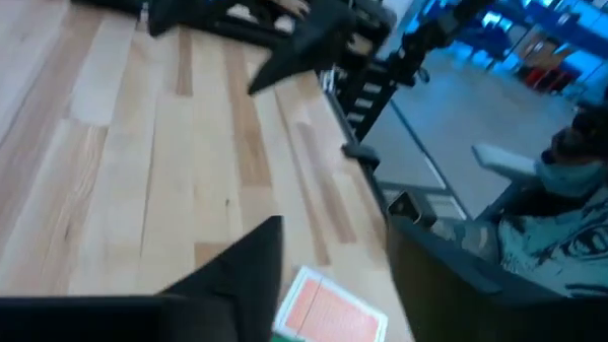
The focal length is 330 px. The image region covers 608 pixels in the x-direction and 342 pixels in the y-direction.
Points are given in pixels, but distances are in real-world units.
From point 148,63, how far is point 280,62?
1.117ft

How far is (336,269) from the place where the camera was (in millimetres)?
336

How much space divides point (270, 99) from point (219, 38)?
7.47 inches

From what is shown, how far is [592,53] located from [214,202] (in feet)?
18.202

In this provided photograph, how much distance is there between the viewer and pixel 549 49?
4208 millimetres

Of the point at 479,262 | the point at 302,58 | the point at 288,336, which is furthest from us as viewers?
the point at 288,336

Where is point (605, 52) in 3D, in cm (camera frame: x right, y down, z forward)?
(380.0, -149.7, 405.9)

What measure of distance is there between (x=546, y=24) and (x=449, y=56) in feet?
3.843

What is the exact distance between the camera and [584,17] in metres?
3.961

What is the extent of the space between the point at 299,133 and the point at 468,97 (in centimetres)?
390.3

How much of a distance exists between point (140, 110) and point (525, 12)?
5.124 meters

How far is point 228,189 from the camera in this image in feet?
1.178

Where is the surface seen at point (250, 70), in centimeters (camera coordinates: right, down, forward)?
(-9.2, -17.2, 56.5)

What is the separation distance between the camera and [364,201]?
0.431 metres

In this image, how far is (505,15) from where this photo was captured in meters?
4.139

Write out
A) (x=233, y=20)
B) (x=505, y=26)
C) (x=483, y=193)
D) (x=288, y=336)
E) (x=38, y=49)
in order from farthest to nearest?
1. (x=505, y=26)
2. (x=483, y=193)
3. (x=233, y=20)
4. (x=38, y=49)
5. (x=288, y=336)

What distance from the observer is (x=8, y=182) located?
276 millimetres

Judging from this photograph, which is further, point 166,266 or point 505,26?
point 505,26

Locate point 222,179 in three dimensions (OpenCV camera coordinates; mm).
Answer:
(-90, 9, 367)

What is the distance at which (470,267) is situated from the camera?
6.8 cm

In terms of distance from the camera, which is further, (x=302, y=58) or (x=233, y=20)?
(x=233, y=20)

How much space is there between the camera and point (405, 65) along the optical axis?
76.4cm

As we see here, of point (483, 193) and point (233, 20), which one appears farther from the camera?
point (483, 193)
